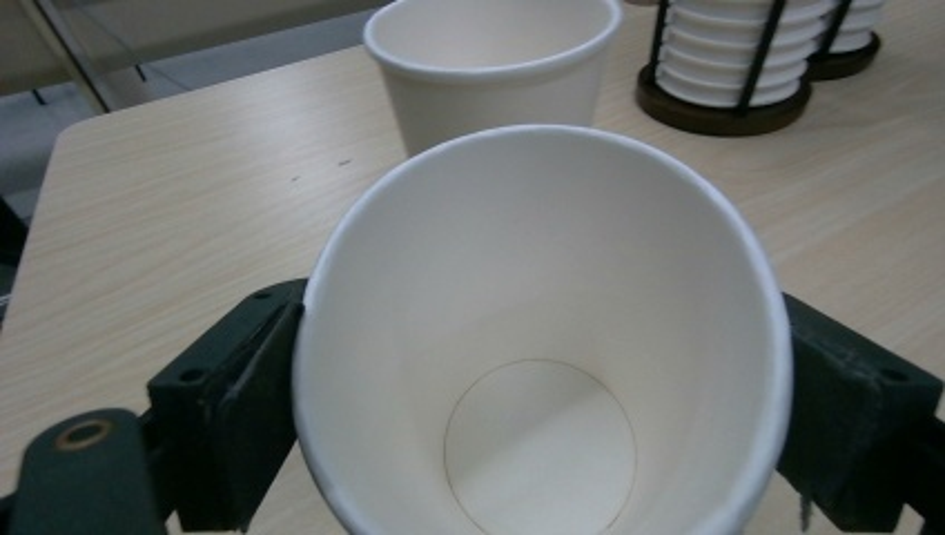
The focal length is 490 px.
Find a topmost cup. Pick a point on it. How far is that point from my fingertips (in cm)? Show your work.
Where the fingertips would meet: pixel (513, 300), depth: about 11.4 cm
Topmost cup: pixel (451, 41), depth: about 20.1 cm
Forward = object depth - fingertip depth = 20.1 - 11.4 = 8.7 cm
Right of the fingertips: about -1.8 cm
Down from the fingertips: about -10.2 cm
Distance = sqrt(forward^2 + right^2 + down^2) = sqrt(8.7^2 + (-1.8)^2 + (-10.2)^2) = 13.5 cm
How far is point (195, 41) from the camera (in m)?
1.459
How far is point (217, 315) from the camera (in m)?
0.218
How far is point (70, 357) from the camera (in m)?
0.205
